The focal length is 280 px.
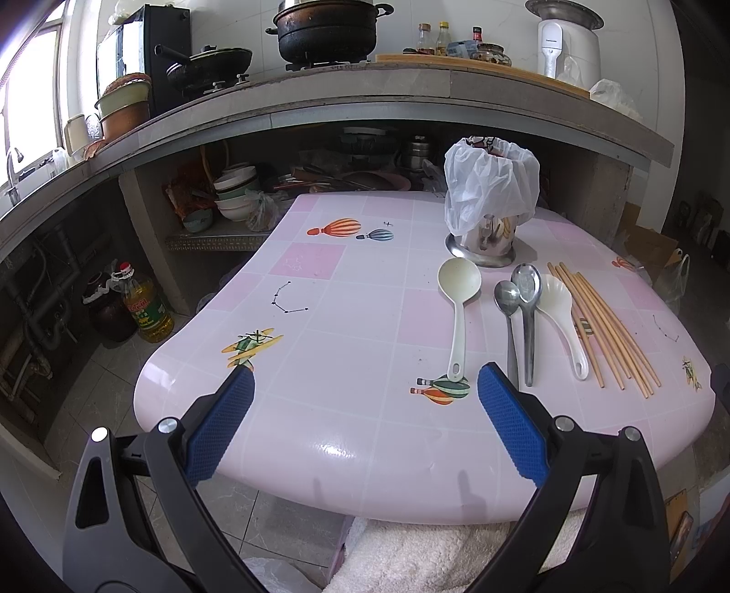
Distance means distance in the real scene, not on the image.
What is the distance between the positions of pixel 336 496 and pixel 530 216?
42.6 centimetres

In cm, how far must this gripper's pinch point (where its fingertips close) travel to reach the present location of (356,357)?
14.8

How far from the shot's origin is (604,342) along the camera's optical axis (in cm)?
25.9

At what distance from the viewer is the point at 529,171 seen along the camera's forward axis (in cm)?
31.0

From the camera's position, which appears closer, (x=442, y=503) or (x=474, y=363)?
(x=442, y=503)

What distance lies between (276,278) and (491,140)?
39.2 centimetres

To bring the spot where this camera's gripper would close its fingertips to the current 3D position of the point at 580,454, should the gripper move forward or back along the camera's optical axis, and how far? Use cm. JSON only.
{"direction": "back", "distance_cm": 8.1}

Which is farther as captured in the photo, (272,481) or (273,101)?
(273,101)

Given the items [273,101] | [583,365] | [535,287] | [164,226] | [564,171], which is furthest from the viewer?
[164,226]

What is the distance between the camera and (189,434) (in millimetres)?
62

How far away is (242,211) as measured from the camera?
78.9 cm

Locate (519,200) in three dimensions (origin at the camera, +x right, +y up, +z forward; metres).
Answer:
(0.202, 0.119, 0.319)

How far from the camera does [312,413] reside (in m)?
0.221

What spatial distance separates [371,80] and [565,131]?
1.361 ft

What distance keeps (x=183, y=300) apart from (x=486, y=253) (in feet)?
3.600

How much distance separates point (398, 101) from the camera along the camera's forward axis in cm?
42.7

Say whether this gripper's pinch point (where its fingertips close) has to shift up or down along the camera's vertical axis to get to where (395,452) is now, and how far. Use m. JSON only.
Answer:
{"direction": "down", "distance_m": 0.091}

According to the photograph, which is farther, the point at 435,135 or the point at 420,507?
the point at 435,135

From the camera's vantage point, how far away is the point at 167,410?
199 millimetres

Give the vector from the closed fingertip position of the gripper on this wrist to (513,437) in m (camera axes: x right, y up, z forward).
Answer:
(0.049, -0.015, -0.055)

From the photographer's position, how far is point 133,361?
825mm

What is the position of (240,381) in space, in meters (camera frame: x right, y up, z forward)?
(-0.050, -0.036, 0.098)

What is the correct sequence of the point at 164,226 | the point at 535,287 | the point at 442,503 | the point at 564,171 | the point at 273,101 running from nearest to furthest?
the point at 442,503, the point at 535,287, the point at 273,101, the point at 564,171, the point at 164,226

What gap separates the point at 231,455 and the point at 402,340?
202 millimetres

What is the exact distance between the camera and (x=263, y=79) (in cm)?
41.5

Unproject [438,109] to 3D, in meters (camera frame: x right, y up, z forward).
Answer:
(0.139, 0.351, 0.450)

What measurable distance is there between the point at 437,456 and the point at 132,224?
126.9cm
